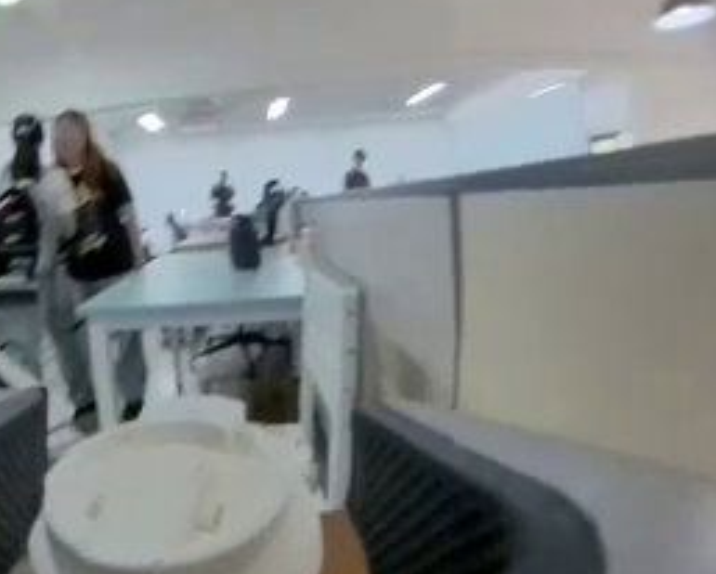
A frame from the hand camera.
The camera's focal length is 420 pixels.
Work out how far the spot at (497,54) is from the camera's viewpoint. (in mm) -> That's 4022 mm.
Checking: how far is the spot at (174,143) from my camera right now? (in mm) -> Approximately 4153 mm.
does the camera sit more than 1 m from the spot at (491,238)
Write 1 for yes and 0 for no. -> 0
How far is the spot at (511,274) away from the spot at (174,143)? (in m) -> Estimated: 4.479 m.
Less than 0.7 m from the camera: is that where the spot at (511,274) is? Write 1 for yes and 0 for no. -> 1
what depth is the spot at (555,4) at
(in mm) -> Roughly 3964 mm.
